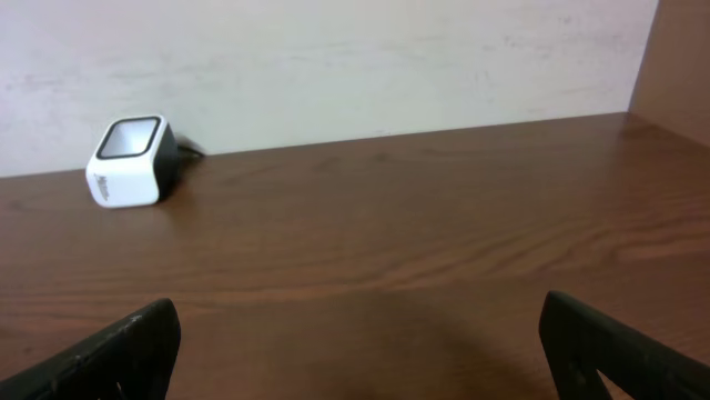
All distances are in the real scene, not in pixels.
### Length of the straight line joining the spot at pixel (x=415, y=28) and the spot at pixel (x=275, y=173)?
They're about 29.8 centimetres apart.

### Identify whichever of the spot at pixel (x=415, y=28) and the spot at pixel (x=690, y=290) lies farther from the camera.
Probably the spot at pixel (x=415, y=28).

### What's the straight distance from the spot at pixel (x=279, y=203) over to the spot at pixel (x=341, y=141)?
~19.8 centimetres

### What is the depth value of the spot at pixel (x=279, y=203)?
It's about 45.6 centimetres away.

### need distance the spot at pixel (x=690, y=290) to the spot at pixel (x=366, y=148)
I'd say 41.2 centimetres.

